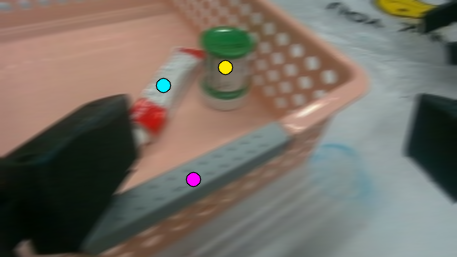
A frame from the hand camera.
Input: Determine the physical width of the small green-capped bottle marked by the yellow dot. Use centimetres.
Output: 3.4
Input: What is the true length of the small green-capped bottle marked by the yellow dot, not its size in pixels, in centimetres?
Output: 6.4
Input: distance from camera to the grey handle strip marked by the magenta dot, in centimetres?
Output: 9.3
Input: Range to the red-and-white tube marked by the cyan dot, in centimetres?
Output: 21.3
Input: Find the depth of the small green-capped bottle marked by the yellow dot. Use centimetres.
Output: 19.7
